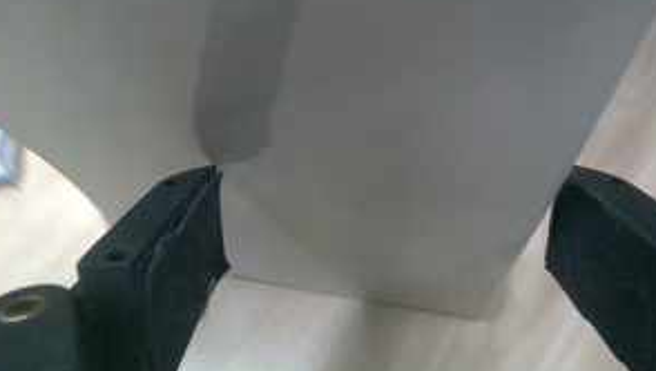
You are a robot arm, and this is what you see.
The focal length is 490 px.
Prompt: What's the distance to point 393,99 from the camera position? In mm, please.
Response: 76 millimeters

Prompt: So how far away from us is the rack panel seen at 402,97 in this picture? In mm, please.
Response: 75 millimeters

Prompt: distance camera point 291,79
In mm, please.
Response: 79 millimeters

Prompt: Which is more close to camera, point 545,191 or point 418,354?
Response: point 545,191

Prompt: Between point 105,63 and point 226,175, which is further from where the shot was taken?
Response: point 226,175

